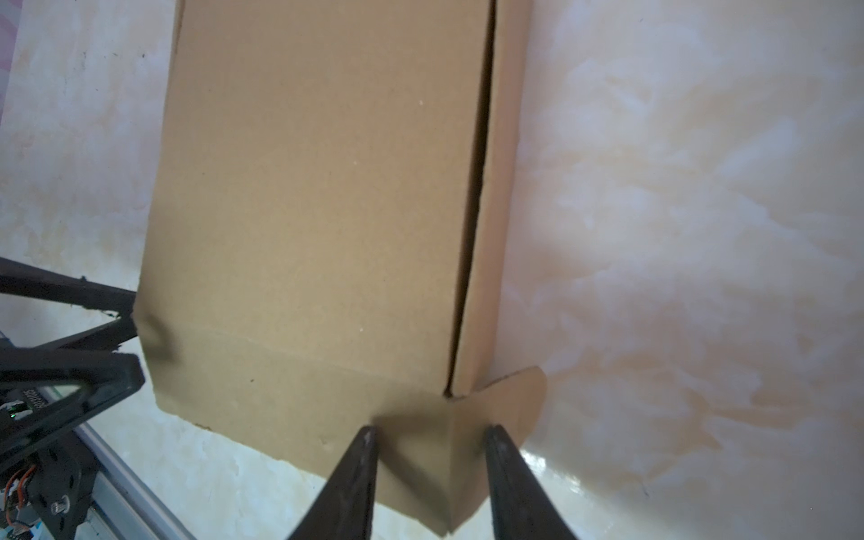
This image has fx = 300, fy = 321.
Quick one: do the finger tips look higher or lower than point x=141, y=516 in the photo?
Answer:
higher
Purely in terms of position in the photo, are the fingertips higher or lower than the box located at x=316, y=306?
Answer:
lower
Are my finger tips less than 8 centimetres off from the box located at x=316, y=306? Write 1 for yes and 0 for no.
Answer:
1
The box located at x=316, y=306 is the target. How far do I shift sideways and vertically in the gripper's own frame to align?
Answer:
left 3.6 centimetres; up 3.2 centimetres
